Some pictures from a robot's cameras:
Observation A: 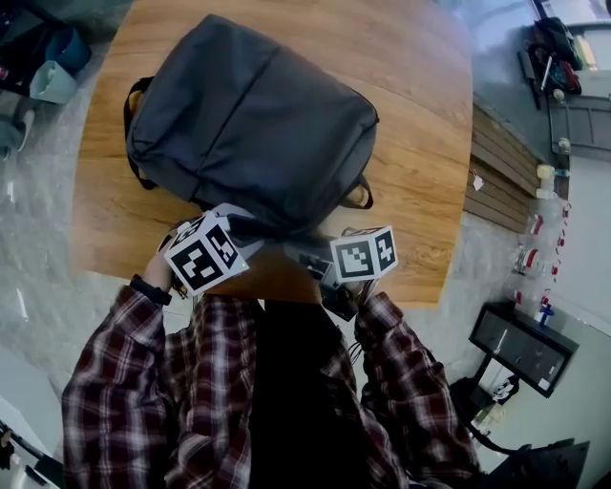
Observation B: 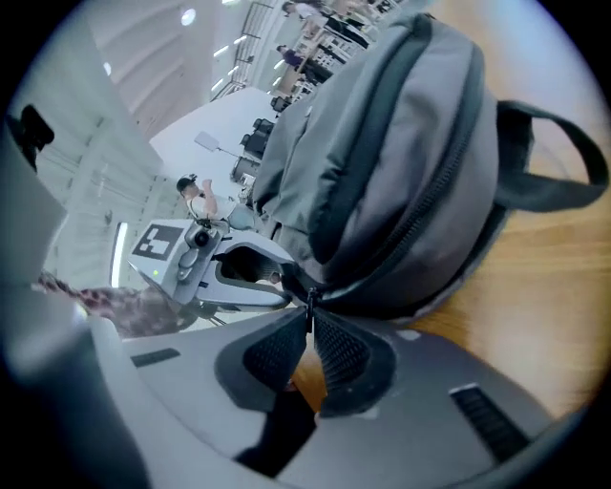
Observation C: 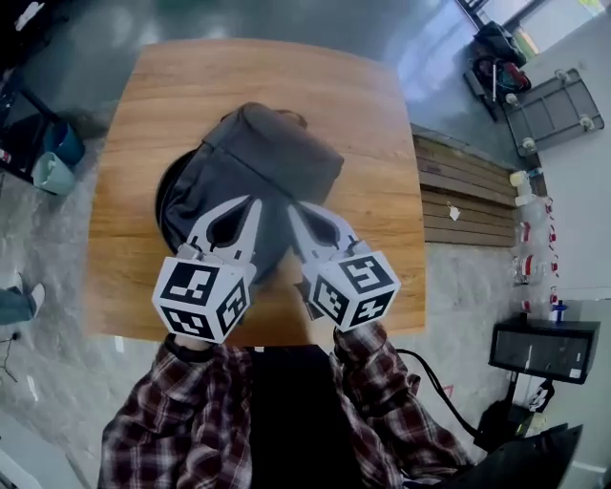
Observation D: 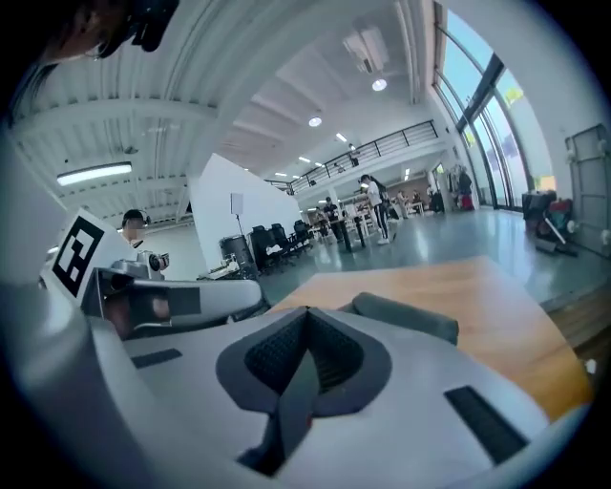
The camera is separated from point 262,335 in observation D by 65 millimeters.
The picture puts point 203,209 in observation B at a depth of 1287 millimeters.
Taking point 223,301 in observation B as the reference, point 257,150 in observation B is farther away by 2529 millimeters.
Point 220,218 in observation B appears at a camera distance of 1390 millimeters.
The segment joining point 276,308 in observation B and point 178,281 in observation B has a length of 113 millimeters.
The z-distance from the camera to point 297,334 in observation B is 92 millimeters.
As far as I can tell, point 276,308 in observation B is 128 millimeters from the camera.
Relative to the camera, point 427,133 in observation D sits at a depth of 3354 millimeters.
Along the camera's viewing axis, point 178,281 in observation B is 121 millimeters out.
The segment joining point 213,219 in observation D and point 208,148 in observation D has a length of 1441 millimeters.
